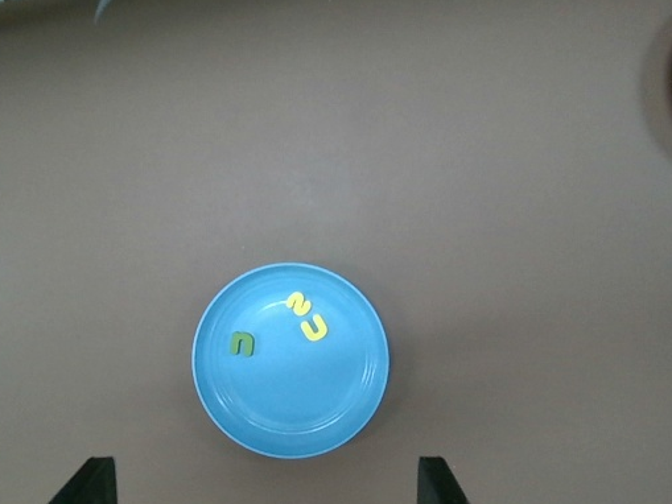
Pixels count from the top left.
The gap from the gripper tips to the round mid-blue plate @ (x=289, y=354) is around 36.6 centimeters.
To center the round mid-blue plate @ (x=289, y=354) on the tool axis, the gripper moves 0.2 centimeters to the left and 5.2 centimeters down.
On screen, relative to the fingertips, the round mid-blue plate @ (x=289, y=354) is higher.
